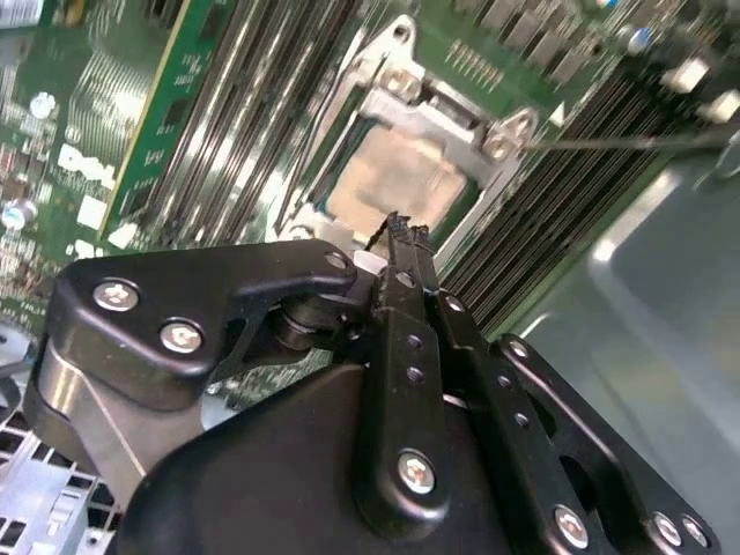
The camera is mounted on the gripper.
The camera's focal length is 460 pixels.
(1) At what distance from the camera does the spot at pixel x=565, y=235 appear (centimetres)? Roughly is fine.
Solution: 20 centimeters
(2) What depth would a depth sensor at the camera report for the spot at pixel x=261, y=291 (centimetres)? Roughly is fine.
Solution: 9 centimeters
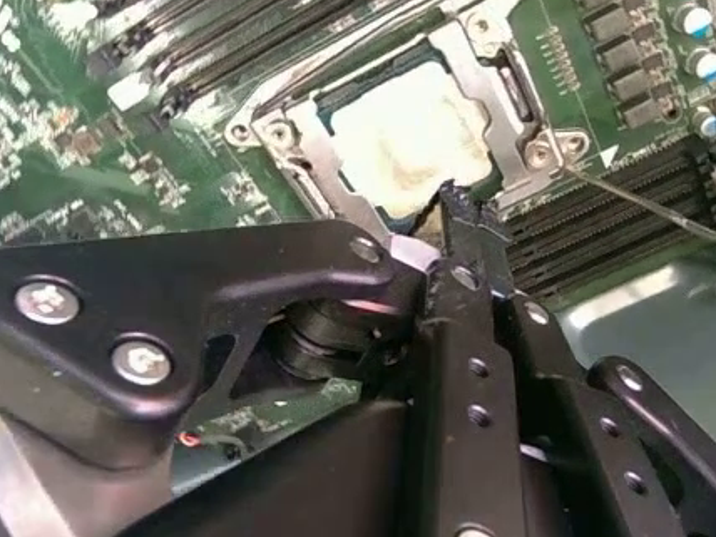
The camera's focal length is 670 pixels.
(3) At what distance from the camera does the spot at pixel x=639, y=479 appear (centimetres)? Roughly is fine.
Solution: 8 centimeters
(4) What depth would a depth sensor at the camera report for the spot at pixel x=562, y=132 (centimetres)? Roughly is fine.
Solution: 21 centimeters
